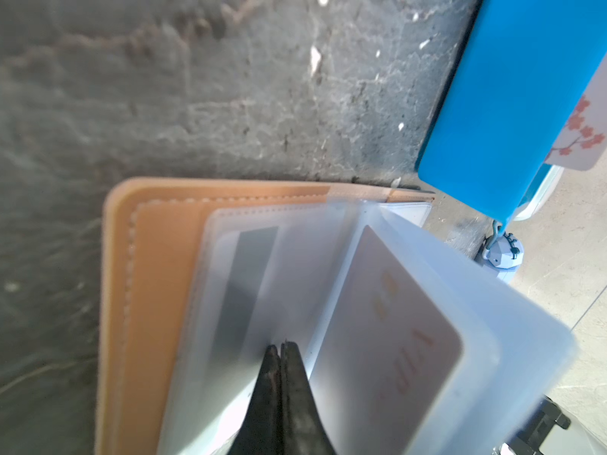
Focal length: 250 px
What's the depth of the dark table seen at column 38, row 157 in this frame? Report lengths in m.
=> Roughly 0.033 metres from the viewpoint.
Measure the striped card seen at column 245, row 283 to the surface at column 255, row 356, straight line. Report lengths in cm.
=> About 3.7 centimetres.
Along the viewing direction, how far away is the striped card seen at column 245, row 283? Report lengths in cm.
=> It's 7.4 centimetres away.
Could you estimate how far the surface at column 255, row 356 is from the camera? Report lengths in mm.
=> Estimated at 96 millimetres.
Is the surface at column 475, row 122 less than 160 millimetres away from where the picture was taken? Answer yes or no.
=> yes
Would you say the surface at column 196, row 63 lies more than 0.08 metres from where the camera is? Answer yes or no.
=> no
